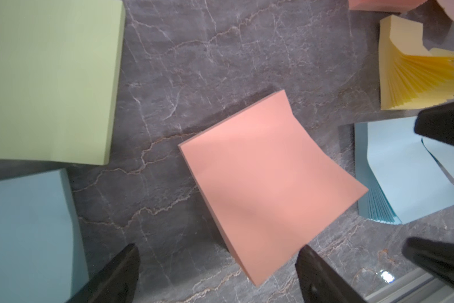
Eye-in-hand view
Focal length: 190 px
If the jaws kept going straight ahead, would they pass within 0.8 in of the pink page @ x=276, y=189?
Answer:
Nope.
